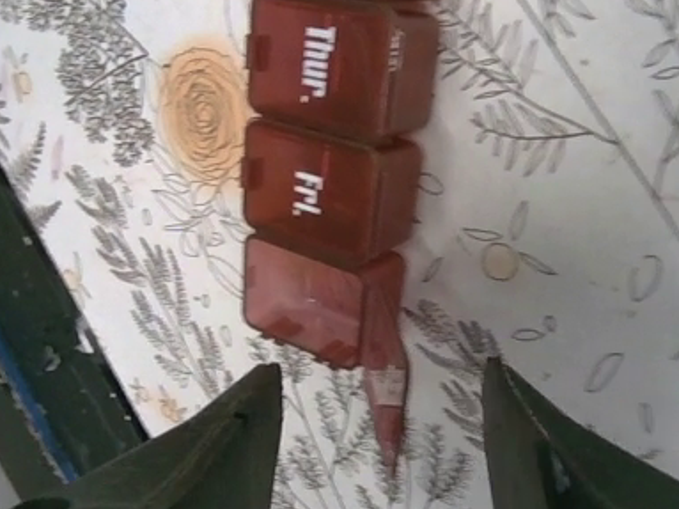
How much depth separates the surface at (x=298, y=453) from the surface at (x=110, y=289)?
Around 3.8 centimeters, I think.

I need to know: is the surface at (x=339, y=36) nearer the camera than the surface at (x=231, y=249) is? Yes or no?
yes

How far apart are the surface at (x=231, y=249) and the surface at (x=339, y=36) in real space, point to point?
I get 8.8 centimeters.

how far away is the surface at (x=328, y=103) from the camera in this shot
The camera is 15.2 centimeters from the surface at (x=328, y=103).

